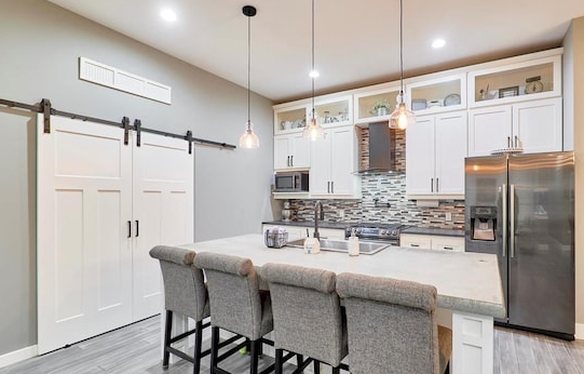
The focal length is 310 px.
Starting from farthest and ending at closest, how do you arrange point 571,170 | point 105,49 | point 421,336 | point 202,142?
point 202,142, point 105,49, point 571,170, point 421,336

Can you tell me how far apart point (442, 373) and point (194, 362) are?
166cm

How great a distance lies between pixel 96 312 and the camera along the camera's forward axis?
3.04m

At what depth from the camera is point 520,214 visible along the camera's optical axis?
288 cm

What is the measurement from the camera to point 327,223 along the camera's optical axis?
4.68 m

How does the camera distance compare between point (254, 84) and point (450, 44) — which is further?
point (254, 84)

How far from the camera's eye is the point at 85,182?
119 inches

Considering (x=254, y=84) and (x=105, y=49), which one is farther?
(x=254, y=84)

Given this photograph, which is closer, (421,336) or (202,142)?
(421,336)

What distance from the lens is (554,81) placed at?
10.2 feet

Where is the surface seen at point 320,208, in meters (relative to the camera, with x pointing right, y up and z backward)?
(0.24, -0.18, -2.58)

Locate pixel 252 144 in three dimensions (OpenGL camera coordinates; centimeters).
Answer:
(-34, 37, -276)

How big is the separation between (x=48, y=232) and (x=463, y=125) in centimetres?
433

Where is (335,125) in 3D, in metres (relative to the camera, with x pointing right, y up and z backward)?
(0.65, 0.90, -4.62)

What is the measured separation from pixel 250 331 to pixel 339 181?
3.01 m

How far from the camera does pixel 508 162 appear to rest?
2943mm

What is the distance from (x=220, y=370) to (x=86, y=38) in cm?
313

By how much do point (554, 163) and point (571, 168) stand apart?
14 cm

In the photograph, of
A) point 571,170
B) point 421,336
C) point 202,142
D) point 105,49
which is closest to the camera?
point 421,336

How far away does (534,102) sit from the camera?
3.19 metres

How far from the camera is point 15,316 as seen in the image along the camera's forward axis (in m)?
2.60

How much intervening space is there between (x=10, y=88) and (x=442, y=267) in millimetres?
3448

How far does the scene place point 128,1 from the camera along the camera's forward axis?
279 centimetres
